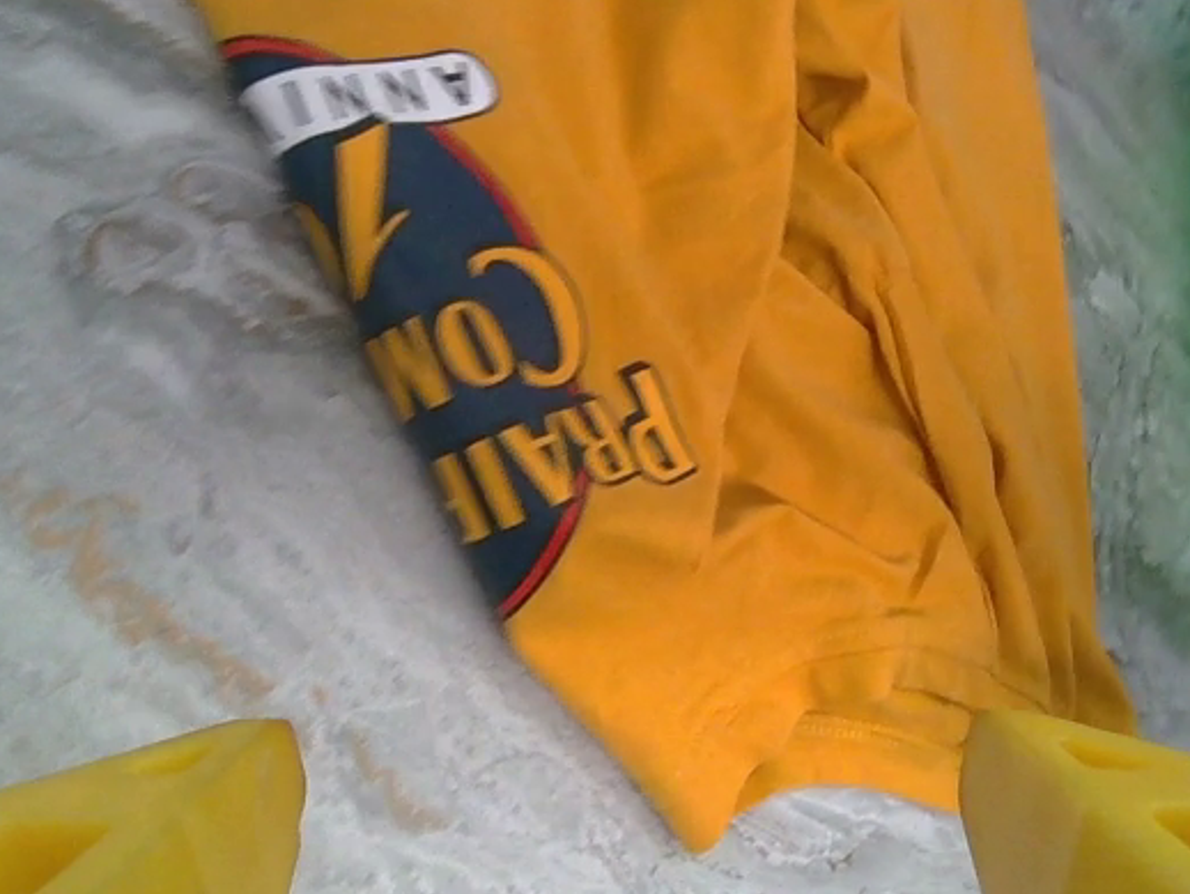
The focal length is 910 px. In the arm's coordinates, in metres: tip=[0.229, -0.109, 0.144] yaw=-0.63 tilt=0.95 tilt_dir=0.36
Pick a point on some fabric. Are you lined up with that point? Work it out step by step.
Fabric: at (667, 159)
Going straight down, the gripper lands at: (257, 734)
Error right in the image ≈ 0.099 m
Error up in the image ≈ 0.170 m
Image right, in the arm's axes = (cos(yaw), sin(yaw)) = (cos(-0.63), sin(-0.63)) = (0.808, -0.589)
Image up, in the arm's axes = (-sin(yaw), cos(yaw)) = (0.589, 0.808)
Move = error right × image right + error up × image up = 0.099 × (0.808, -0.589) + 0.170 × (0.589, 0.808) = (0.180, 0.079) m
Target = tip + move = (0.229, -0.109) + (0.180, 0.079) = (0.409, -0.030) m
Distance to move = √(0.180² + 0.079²) = 0.197 m
Lined up (within 0.02 m)? 0.197 ≥ 0.02, so no
